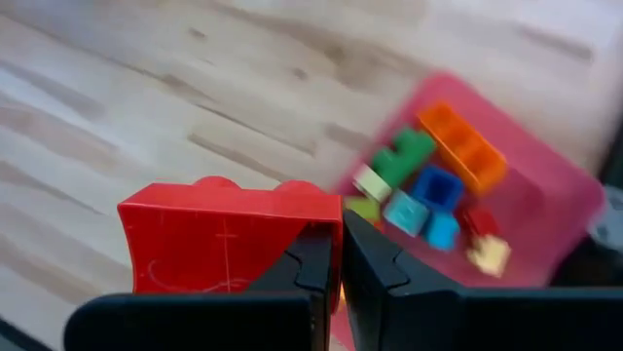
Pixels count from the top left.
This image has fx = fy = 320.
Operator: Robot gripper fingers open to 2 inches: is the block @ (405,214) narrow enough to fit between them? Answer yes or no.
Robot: Yes.
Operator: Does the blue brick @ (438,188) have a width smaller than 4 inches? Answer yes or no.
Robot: Yes.
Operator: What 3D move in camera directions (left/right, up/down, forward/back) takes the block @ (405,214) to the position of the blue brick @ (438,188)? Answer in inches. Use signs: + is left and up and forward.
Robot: -1.0, +1.1, -0.8
